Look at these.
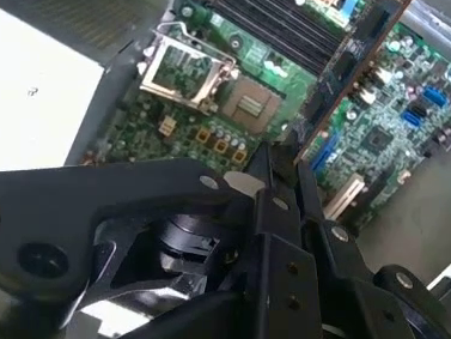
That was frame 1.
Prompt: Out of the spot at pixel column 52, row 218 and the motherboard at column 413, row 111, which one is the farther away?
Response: the motherboard at column 413, row 111

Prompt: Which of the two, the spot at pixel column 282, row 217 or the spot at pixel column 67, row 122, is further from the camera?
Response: the spot at pixel column 67, row 122

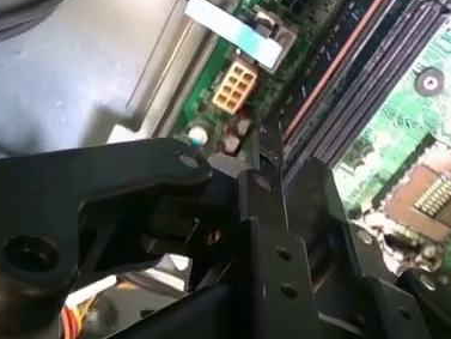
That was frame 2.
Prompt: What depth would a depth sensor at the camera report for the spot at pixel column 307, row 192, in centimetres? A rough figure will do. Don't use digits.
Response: fourteen centimetres

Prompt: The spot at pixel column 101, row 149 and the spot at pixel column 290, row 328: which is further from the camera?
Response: the spot at pixel column 101, row 149

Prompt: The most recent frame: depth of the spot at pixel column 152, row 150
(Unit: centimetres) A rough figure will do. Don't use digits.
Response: eleven centimetres

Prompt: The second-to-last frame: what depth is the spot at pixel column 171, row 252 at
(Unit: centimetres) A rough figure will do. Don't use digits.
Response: eleven centimetres

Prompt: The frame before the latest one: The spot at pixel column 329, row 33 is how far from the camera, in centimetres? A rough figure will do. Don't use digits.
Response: thirty-six centimetres

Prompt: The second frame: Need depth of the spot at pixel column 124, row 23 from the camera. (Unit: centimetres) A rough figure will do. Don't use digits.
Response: twenty centimetres

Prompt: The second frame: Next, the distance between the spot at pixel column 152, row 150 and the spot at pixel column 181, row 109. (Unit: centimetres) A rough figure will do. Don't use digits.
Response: nine centimetres

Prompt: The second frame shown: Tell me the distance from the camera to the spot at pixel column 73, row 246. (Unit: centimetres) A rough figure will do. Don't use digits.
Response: seven centimetres

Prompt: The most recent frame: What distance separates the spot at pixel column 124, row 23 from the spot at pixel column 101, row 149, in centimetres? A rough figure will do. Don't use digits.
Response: twelve centimetres

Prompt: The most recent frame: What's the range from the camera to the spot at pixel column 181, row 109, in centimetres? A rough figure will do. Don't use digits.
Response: twenty centimetres

